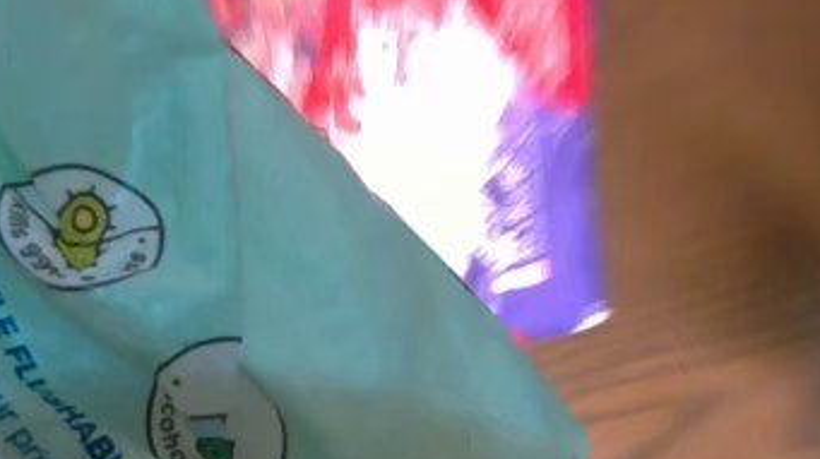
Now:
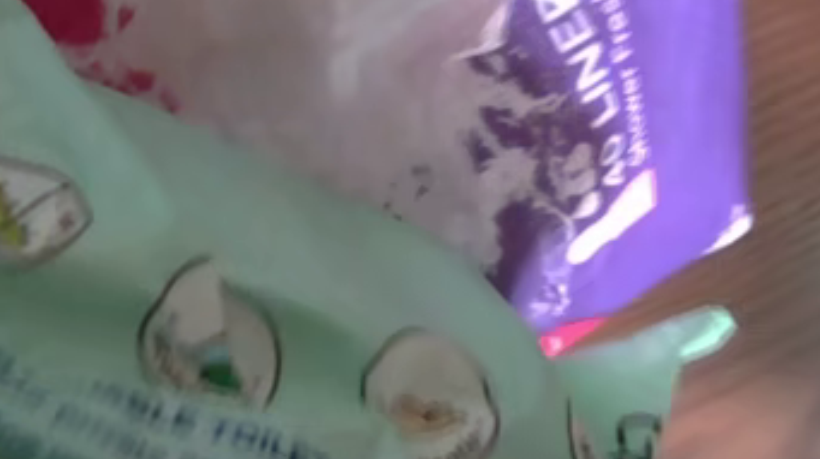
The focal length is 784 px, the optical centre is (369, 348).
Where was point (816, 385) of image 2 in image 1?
[816, 369]
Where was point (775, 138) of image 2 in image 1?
[760, 187]
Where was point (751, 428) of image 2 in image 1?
[767, 391]
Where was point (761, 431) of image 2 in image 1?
[776, 396]
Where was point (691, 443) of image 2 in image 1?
[721, 391]
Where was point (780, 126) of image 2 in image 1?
[763, 180]
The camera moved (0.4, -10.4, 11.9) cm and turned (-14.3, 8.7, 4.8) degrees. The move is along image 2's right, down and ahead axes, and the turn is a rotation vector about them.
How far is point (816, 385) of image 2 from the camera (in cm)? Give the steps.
Same point in image 1: (816, 369)
Lens distortion: small
Corrected for the turn = (816, 369) rotated by (14.3, -8.7, -4.8) degrees = (672, 144)
Shift in y = 144 - 385 = -241 px
Pixels from centre = 144 - 348 = -204 px
Depth = (focal length × move down - pixels from centre × move ahead) / shift = (784 × (-10.4) - (-204) × 11.9) / (-241) = (-8153.6 - (-2427.6)) / (-241) = -5726 / (-241) = 23.8 cm
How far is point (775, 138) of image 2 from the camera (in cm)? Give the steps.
Same point in image 1: (760, 187)
Lens distortion: small
Corrected for the turn = (760, 187) rotated by (14.3, -8.7, -4.8) degrees = (625, -44)
Shift in y = -44 - 138 = -182 px
Pixels from centre = -44 - 348 = -392 px
Depth = (focal length × move down - pixels from centre × move ahead) / shift = (784 × (-10.4) - (-392) × 11.9) / (-182) = (-8153.6 - (-4664.8)) / (-182) = -3488.8 / (-182) = 19.2 cm
